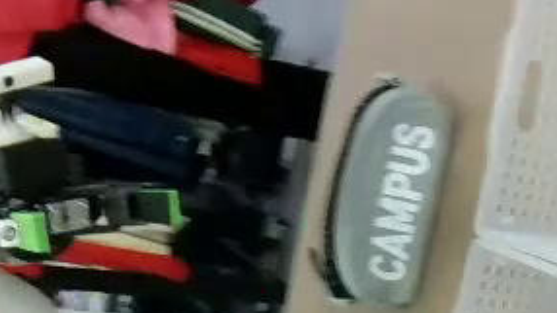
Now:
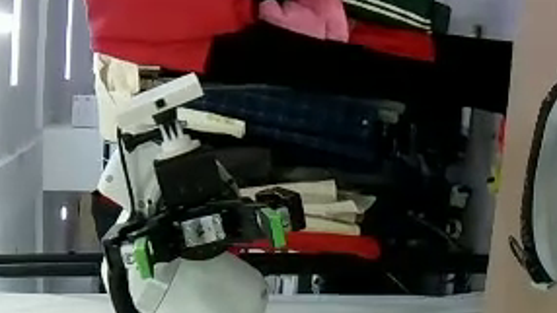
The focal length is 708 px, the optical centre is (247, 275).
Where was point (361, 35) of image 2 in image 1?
[187, 50]
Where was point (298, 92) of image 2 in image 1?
[116, 101]
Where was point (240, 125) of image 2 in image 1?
[54, 128]
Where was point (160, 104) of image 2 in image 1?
moved
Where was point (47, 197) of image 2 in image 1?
out of view
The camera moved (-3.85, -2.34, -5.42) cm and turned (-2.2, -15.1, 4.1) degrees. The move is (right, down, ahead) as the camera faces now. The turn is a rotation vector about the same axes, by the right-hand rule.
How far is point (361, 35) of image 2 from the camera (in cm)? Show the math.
In image 1: (187, 50)
Lens distortion: too large to triangulate
Depth by eye ≈ 168.7 cm
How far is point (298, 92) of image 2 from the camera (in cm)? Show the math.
In image 1: (116, 101)
Lens distortion: too large to triangulate
Depth by eye ≈ 179.4 cm
